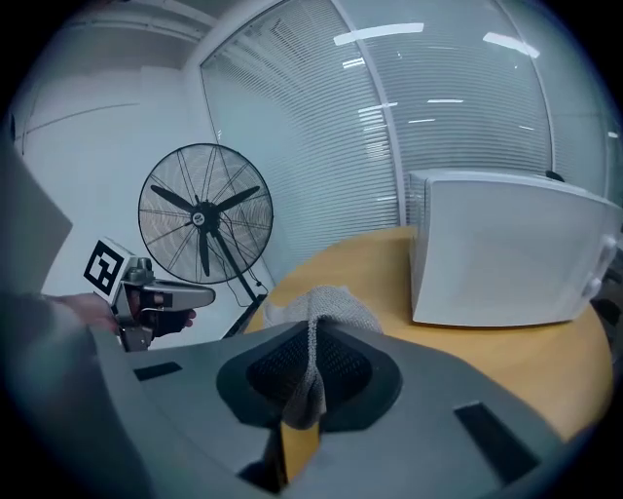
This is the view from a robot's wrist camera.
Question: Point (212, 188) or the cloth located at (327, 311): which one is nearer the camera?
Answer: the cloth located at (327, 311)

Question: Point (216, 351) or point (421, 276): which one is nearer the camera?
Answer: point (216, 351)

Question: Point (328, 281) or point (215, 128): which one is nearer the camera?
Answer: point (328, 281)

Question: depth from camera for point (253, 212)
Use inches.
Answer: 30.9 inches

